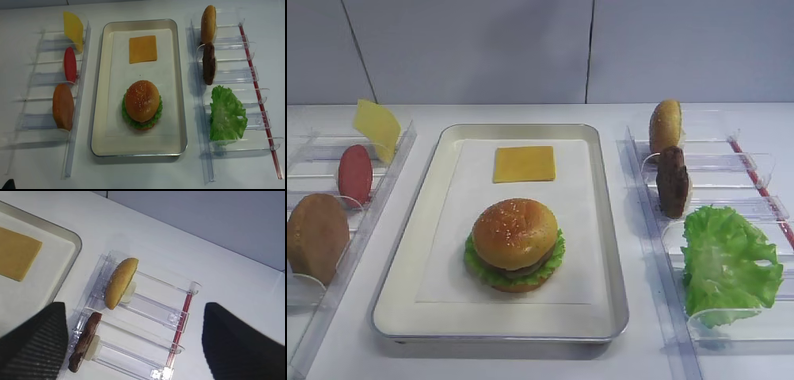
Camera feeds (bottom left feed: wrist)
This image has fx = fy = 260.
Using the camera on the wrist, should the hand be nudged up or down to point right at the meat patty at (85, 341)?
Down
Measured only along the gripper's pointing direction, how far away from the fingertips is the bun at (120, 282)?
246 mm
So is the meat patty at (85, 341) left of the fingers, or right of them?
Left
